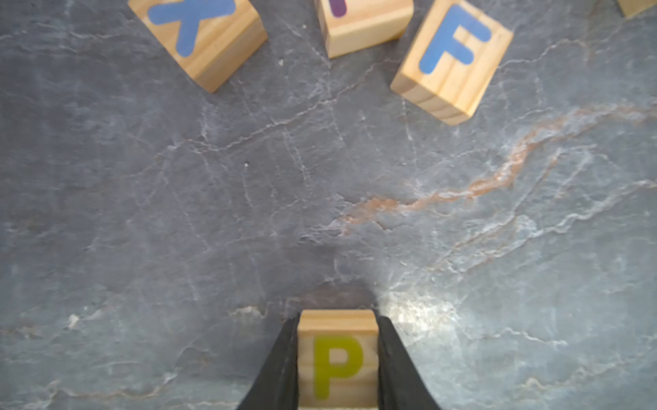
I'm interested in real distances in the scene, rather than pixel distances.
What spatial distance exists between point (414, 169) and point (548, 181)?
0.195 ft

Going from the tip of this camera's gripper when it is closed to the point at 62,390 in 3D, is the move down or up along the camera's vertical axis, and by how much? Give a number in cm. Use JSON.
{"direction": "down", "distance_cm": 2.3}

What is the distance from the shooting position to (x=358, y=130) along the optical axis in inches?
3.68

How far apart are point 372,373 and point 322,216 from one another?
5.7 centimetres

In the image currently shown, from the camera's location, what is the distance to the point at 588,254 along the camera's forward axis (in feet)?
0.338

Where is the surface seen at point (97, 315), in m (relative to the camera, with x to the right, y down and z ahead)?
(-0.096, 0.044, 0.094)

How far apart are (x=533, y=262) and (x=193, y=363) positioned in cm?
15.3

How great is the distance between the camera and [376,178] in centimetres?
9.5

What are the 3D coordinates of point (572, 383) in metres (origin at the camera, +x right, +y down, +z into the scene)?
(0.113, 0.080, 0.107)

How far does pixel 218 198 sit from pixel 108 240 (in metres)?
0.047

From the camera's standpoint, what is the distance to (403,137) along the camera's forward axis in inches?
3.72

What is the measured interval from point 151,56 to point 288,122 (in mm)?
56

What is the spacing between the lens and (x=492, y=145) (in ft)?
0.318

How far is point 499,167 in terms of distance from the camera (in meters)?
0.098

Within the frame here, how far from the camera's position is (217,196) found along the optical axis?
93 mm

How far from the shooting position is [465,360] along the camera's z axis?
4.06 inches

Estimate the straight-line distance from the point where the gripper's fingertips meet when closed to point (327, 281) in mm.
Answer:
19

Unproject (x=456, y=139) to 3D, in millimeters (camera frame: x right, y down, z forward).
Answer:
(52, -24, 96)

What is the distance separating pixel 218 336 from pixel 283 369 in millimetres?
45

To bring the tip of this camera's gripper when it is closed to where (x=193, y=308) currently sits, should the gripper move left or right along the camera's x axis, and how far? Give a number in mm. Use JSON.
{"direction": "left", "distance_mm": 57}

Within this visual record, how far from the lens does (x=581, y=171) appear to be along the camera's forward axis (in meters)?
0.100

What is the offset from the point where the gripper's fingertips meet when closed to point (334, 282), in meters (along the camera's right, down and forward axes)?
(0.002, -0.018, 0.003)
